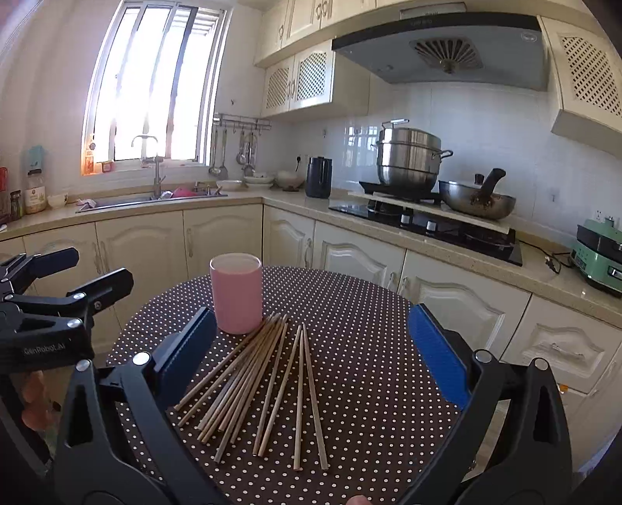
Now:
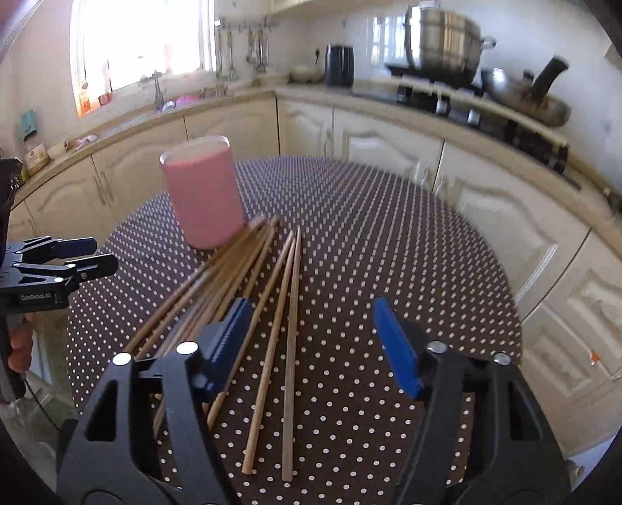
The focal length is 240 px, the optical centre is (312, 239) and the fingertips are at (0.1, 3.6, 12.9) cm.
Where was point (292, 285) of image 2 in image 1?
[306, 358]
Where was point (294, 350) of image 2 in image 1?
[315, 395]
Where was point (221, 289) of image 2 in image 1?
[258, 362]
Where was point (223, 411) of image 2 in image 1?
[273, 434]
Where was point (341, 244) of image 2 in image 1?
[334, 333]
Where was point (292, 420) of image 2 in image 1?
[321, 434]
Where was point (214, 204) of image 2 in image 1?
[248, 303]
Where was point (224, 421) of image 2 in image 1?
[274, 440]
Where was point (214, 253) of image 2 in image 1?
[244, 337]
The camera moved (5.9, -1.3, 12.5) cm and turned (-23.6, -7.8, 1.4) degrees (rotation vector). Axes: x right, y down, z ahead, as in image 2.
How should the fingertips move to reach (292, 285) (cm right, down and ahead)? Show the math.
In image 1: (306, 358)
Lens distortion: small
Without the rotation = (306, 358) rotated by (23.6, 7.8, -1.4) degrees = (340, 251)
Shift in x = 340 - 292 = 48 px
Pixels from centre = 340 - 312 = 28 px
Depth = (focal length * move right - pixels from centre * move ahead) / shift = (240 * 5.9 - 28 * 12.5) / 48 = (1416 - 350) / 48 = 1066 / 48 = 22.2 cm
Right of the camera = (x - centre x) * depth / focal length = (292 - 312) * 22.2 / 240 = -1.9 cm
Down from the camera = (y - centre y) * depth / focal length = (285 - 239) * 22.2 / 240 = 4.3 cm
Offset = (right, down, depth) - fingertips = (-1.9, 4.3, 22.2) - (0.1, 3.6, 12.9) = (-2.0, 0.7, 9.3) cm
Between the fingers? no
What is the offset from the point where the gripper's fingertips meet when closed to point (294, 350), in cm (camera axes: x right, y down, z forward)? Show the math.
In image 1: (315, 395)
Lens distortion: too large to triangulate
Depth ≈ 17.1 cm
Right of the camera ≈ -1.4 cm
Down from the camera ≈ 8.6 cm
Offset = (right, down, depth) - fingertips = (-1.4, 8.6, 17.1) - (0.1, 3.6, 12.9) = (-1.5, 5.0, 4.2) cm
Between the fingers? no
